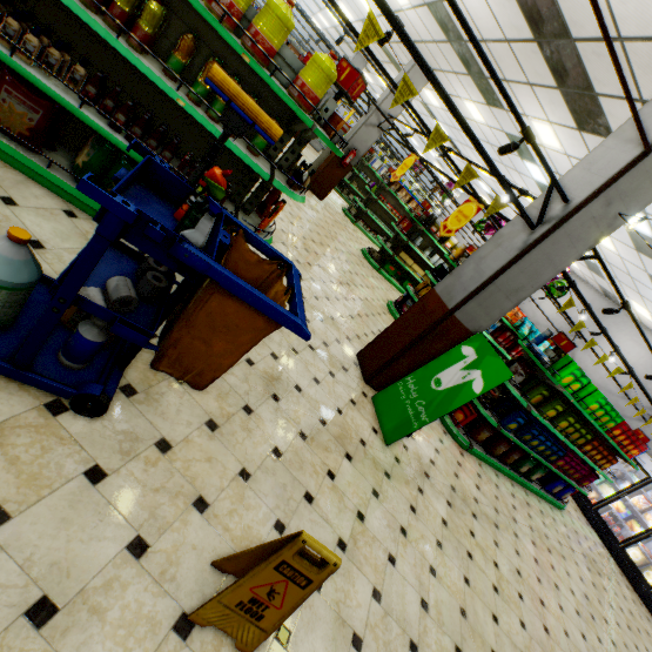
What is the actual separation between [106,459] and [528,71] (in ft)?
27.9

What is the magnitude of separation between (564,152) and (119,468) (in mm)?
9512

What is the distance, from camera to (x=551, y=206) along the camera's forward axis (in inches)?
177

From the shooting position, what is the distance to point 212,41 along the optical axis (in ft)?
11.1

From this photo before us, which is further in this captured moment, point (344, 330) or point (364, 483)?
point (344, 330)

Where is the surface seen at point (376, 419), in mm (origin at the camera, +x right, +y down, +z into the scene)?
(669, 1242, 4844)

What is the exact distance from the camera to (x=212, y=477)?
251cm

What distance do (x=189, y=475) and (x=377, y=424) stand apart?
285 cm

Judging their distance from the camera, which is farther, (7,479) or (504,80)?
(504,80)

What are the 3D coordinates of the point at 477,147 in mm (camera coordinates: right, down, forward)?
(1560, -1816, 3873)

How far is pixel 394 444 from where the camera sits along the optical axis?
4726 millimetres

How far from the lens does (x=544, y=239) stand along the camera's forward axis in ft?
14.3

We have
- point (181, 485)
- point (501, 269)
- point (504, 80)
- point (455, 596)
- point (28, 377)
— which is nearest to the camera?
point (28, 377)

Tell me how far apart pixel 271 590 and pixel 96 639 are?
738mm

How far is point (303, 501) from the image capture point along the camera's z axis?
9.67ft

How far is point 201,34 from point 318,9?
20.8 m

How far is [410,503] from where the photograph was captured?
13.3 feet

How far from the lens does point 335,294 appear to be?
7236mm

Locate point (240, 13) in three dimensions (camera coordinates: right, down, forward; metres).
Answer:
(-0.65, -2.38, 3.00)

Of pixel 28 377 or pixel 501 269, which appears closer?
pixel 28 377

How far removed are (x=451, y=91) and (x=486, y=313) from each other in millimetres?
9324

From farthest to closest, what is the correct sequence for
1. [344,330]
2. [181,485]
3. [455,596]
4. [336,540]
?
[344,330] → [455,596] → [336,540] → [181,485]

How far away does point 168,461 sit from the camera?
237 cm
